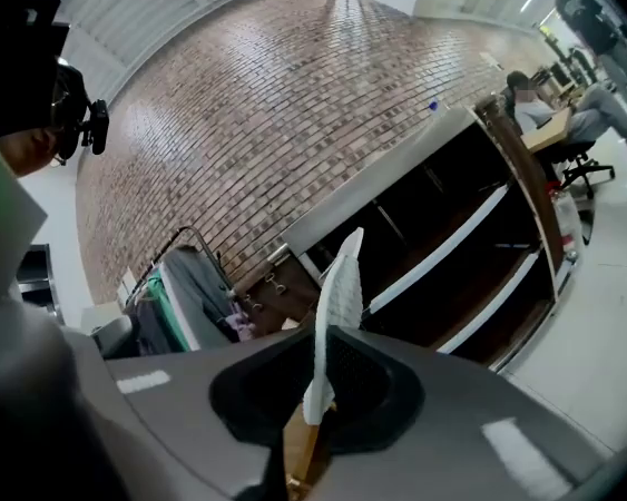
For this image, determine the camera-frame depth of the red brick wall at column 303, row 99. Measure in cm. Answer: About 86.9 centimetres.
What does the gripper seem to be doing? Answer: Holding a thin white object
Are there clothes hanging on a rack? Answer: Yes, on the left side
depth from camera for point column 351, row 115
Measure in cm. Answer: 84.1 centimetres, roughly.
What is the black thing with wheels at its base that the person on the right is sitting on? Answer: Chair
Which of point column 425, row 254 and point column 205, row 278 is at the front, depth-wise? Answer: I'd say point column 425, row 254.
